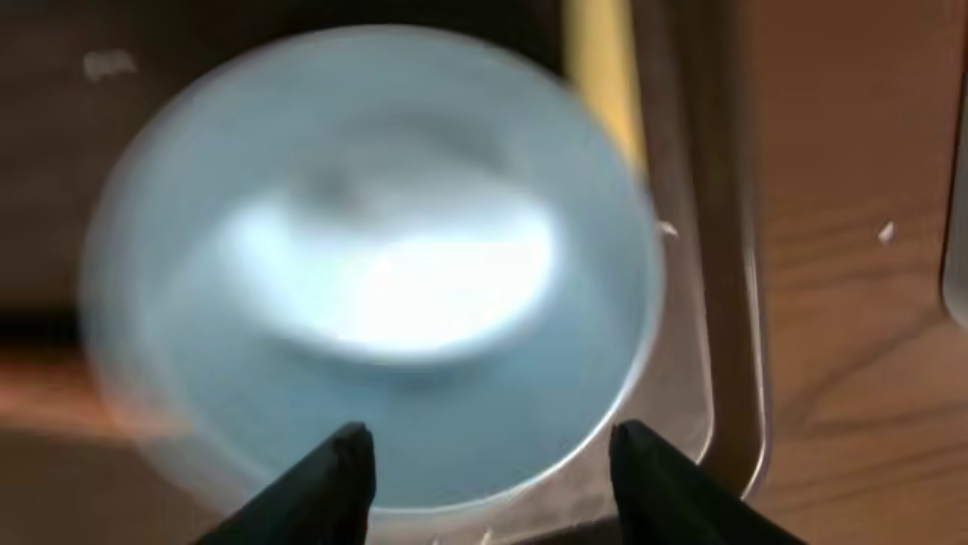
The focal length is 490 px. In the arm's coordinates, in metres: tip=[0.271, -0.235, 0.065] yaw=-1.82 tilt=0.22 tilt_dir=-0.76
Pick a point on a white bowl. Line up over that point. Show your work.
White bowl: pixel (380, 273)
Where the gripper would land: (462, 321)
Gap right in the picture ≈ -0.026 m
Gap up in the picture ≈ 0.016 m
Picture right, in the arm's axes = (cos(yaw), sin(yaw)) = (cos(-1.82), sin(-1.82)) = (-0.247, -0.969)
Picture up, in the arm's axes = (-sin(yaw), cos(yaw)) = (0.969, -0.247)
Move = gap right × picture right + gap up × picture up = -0.026 × (-0.247, -0.969) + 0.016 × (0.969, -0.247) = (0.022, 0.021) m
Target = tip + move = (0.271, -0.235) + (0.022, 0.021) = (0.293, -0.214) m
Distance to move = √(0.022² + 0.021²) = 0.030 m
Lined up already (within 0.02 m)? 0.030 ≥ 0.02, so no
